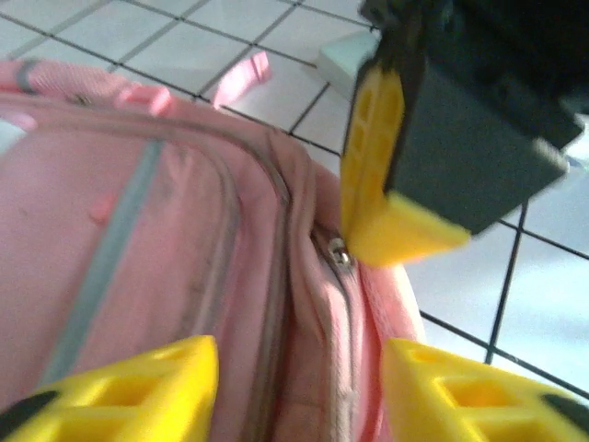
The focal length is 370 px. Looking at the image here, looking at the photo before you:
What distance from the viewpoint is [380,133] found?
116 millimetres

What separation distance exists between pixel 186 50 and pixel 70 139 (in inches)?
8.00

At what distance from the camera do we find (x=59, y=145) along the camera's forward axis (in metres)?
0.228

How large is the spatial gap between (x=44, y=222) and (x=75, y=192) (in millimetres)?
23

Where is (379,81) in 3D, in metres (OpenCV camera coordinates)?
(0.029, -0.046, 0.119)

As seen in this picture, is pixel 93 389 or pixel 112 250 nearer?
pixel 93 389

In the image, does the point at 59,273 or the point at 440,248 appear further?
the point at 59,273

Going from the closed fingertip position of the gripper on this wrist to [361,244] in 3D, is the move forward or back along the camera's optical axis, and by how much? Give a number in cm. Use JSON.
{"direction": "forward", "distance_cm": 3.5}

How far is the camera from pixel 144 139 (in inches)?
9.16

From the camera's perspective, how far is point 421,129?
9.6 centimetres

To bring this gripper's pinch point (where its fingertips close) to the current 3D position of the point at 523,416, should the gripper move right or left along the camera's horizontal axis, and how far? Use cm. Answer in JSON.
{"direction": "right", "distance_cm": 3.6}

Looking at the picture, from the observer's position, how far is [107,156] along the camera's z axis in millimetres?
225

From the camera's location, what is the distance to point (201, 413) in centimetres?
8.0

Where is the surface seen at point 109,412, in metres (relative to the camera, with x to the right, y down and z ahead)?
(-0.030, 0.031, 0.059)

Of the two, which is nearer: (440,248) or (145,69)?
(440,248)

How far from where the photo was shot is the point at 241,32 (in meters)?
0.405

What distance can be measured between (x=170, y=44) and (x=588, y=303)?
43.8cm

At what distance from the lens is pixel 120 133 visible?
0.235 meters

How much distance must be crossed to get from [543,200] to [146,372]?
32.1cm

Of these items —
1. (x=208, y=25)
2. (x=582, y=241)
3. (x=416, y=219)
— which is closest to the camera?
(x=416, y=219)

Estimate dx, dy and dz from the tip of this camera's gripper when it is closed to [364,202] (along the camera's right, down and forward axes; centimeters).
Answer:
(2.3, -4.1, 2.8)

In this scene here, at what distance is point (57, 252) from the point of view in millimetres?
188

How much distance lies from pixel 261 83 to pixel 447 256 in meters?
0.237

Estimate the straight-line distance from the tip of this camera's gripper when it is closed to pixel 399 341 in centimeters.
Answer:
2.6

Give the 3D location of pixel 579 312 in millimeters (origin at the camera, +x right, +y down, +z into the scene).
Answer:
(191, 60, 240)

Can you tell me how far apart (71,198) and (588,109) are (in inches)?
9.34

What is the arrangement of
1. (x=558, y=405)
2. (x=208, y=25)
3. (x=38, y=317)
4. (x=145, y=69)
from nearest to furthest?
(x=558, y=405) < (x=38, y=317) < (x=145, y=69) < (x=208, y=25)
